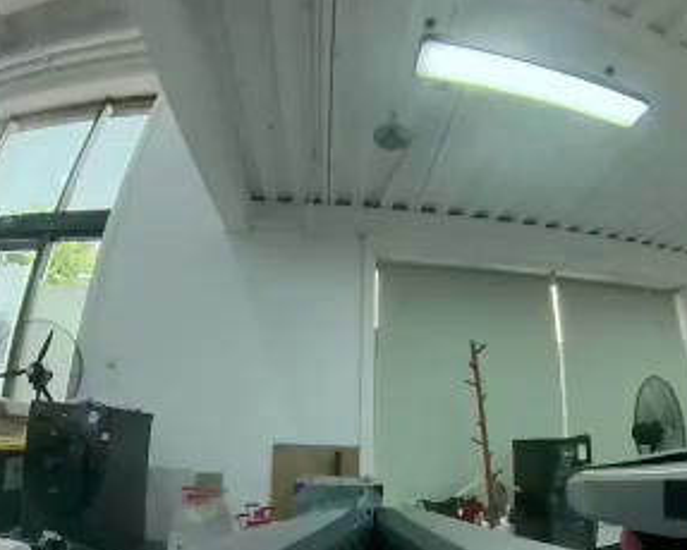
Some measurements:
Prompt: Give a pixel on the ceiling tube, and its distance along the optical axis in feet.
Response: (530, 82), 5.3ft

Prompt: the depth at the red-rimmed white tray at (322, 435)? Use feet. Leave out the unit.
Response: can't see any red-rimmed white tray

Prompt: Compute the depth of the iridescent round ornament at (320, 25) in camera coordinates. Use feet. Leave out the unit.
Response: iridescent round ornament not visible

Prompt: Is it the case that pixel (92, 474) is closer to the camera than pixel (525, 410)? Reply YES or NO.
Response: YES

